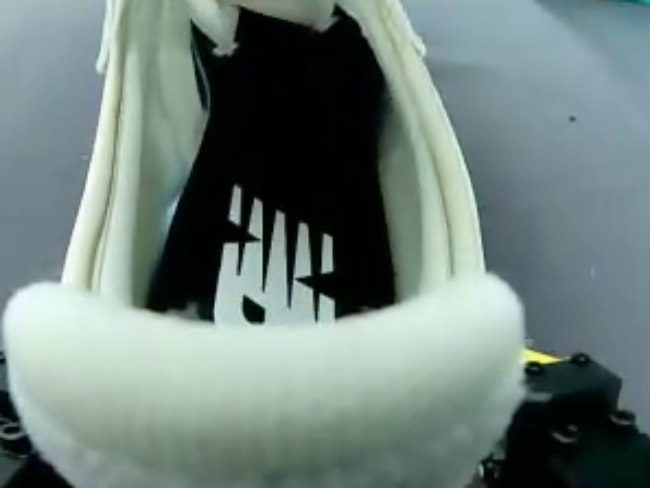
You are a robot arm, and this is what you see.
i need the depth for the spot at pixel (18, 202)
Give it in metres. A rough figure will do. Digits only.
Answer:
0.18
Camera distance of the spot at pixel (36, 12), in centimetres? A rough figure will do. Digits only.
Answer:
30
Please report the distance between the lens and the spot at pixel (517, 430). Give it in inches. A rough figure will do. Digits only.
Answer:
3
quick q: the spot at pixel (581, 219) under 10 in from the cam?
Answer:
yes
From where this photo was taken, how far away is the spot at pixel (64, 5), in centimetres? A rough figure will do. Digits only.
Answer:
31
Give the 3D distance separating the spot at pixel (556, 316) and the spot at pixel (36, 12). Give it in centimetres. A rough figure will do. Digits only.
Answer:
43
